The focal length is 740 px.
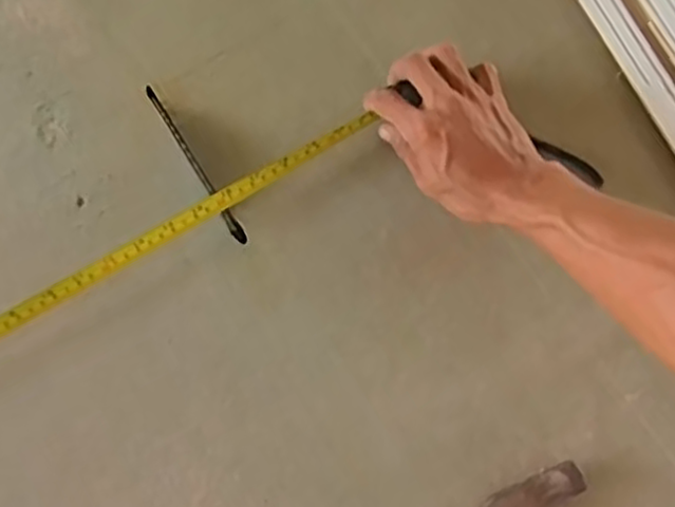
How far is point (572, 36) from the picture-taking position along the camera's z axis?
618 millimetres

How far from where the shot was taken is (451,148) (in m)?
0.504

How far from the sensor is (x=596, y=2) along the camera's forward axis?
2.029ft

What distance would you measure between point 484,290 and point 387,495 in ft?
0.546

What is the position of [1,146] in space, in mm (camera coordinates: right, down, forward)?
(-270, -86, 597)

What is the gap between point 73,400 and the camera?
1.791 feet

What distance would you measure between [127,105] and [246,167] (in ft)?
0.367

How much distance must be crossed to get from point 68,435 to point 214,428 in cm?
10.7

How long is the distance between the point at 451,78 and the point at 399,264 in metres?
0.143

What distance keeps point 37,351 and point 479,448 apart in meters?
0.333

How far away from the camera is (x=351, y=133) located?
585 mm

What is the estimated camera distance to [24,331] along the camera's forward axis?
0.553 metres

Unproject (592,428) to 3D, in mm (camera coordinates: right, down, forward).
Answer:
(184, 126, 532)

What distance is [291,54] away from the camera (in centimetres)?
61.3

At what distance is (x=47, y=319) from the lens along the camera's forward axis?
55.6cm

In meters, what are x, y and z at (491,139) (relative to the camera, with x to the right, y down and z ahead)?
(0.106, -0.078, 0.508)

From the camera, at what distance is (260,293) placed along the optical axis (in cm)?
56.3

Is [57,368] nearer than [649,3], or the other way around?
[57,368]

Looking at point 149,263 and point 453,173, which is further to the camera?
point 149,263

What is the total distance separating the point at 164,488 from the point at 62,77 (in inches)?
13.38

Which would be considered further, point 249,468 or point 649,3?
point 649,3
